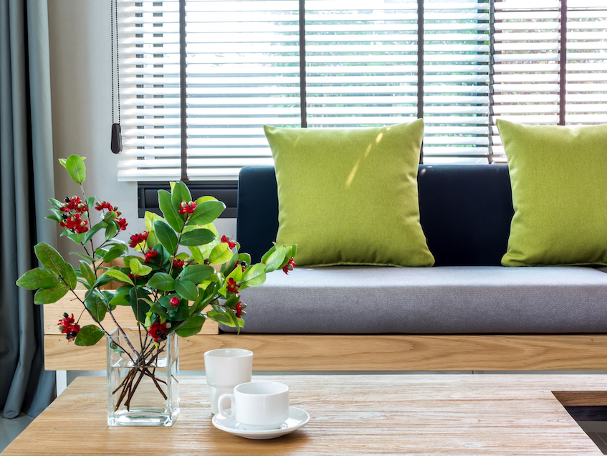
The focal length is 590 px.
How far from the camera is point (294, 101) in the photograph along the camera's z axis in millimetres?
2888

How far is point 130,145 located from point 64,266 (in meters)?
2.13

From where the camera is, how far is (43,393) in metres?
2.49

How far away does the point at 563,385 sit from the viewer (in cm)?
111

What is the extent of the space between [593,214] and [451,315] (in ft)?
2.57

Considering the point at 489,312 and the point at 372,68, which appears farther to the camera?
the point at 372,68

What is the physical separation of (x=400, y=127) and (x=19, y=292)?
1.74m

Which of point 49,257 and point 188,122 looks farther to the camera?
point 188,122

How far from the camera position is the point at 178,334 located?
2.97 feet

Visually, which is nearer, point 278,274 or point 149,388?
point 149,388

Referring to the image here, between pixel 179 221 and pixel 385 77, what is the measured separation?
2199 millimetres

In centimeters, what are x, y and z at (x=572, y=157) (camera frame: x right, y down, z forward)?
(105, -28, 226)

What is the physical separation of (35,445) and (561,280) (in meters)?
1.62

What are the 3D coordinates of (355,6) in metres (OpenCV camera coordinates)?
(0.25, -1.07, 2.85)

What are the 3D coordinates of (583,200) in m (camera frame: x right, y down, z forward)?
(1.07, -0.11, 2.20)

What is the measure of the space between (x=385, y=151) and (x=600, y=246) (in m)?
0.89

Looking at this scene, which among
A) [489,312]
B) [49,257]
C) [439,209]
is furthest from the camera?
[439,209]

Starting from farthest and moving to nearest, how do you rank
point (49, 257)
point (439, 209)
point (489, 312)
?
point (439, 209)
point (489, 312)
point (49, 257)

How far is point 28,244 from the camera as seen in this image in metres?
2.51

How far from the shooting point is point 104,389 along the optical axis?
1112 millimetres

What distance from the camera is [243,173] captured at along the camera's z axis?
2.56m

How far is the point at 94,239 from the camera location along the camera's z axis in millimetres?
2816

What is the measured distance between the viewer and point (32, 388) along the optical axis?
2533mm
